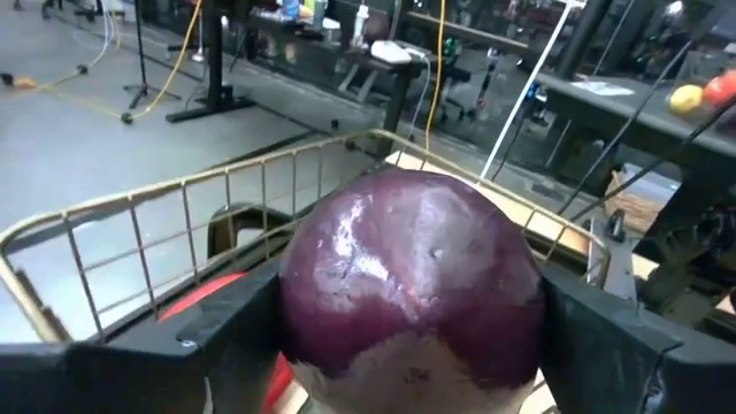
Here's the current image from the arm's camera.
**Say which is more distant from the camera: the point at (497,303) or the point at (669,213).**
The point at (669,213)

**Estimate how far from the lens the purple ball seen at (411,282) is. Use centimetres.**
7.1 centimetres

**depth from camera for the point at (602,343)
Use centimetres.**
7.1 centimetres

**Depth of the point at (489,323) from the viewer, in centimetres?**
7.3 centimetres

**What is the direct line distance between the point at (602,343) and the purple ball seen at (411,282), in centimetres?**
3.9 centimetres

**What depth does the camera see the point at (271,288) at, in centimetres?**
8.6 centimetres

